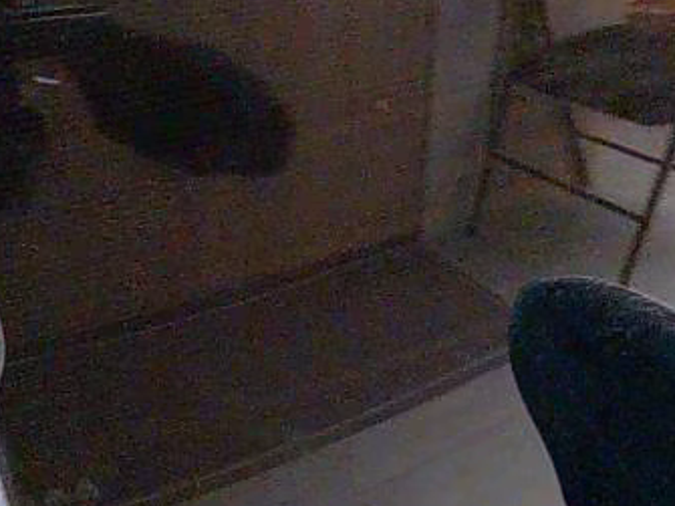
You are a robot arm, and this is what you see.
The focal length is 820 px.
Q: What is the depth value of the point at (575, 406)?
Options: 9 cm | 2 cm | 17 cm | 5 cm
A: 9 cm
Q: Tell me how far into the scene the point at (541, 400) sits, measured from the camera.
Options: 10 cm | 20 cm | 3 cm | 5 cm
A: 10 cm
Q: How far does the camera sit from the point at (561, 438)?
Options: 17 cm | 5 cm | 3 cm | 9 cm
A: 9 cm
